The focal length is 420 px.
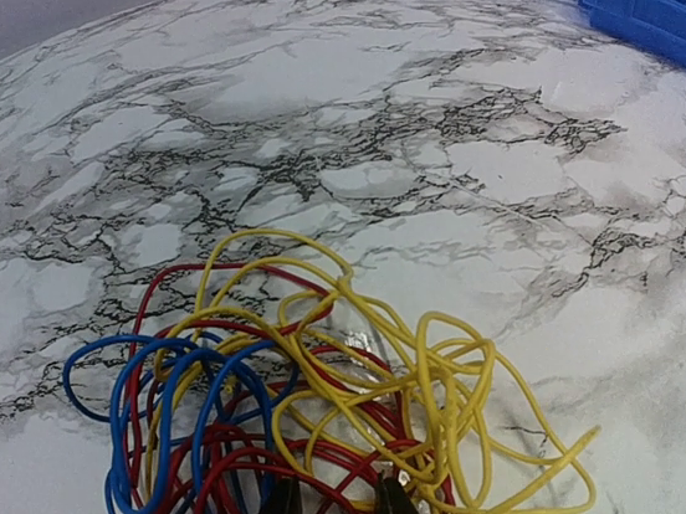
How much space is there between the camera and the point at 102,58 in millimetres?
267

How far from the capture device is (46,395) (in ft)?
0.381

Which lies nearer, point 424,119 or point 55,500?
point 55,500

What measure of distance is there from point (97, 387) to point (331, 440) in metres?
0.080

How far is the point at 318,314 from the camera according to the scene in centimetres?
13.2

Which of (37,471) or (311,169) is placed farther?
(311,169)

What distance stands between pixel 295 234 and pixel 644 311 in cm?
13.9

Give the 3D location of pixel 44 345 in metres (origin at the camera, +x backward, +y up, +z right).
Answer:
(-0.127, -0.032, -0.112)

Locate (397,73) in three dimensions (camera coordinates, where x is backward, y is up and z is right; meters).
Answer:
(-0.226, 0.106, 0.031)

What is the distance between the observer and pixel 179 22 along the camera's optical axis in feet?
0.966

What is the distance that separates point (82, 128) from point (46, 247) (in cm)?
9.2

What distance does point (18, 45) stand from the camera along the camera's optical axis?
331 mm

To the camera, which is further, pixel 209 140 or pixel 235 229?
pixel 209 140

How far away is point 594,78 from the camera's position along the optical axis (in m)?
0.238

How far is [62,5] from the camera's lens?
0.325 meters

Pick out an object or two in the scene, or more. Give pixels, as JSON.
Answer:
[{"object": "cables", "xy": [302, 420]}]

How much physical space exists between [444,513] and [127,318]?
0.396ft

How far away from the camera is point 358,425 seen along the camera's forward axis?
0.106 metres
